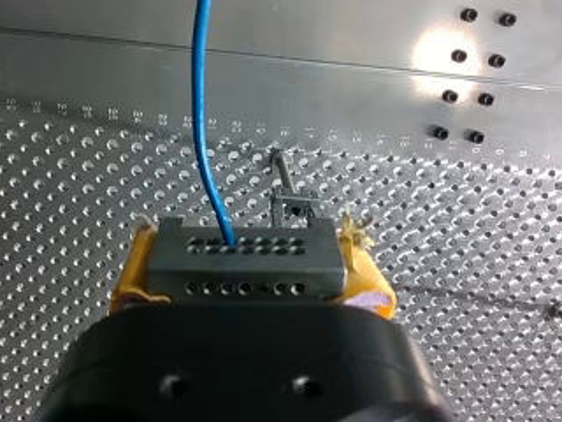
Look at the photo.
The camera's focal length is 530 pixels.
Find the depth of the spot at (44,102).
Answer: 43.8 centimeters
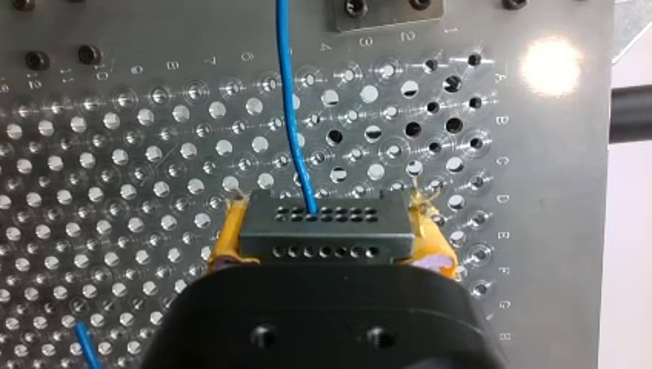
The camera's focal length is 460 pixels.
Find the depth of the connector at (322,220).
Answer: 11.4 centimeters
